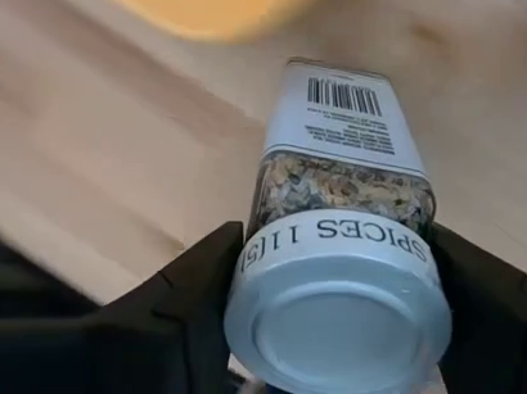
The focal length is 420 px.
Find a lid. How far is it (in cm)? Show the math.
Location: (336, 324)
Opposite edges: (229, 301), (445, 301)
Size in pixels = 445 − 229 = 216 px
True size ≈ 3.9 cm
Depth = focal length × true size ÷ size in pixels = 420 × 3.9 ÷ 216 = 7.6 cm
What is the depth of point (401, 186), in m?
0.09
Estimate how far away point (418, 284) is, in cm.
7.3
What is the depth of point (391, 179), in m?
0.09
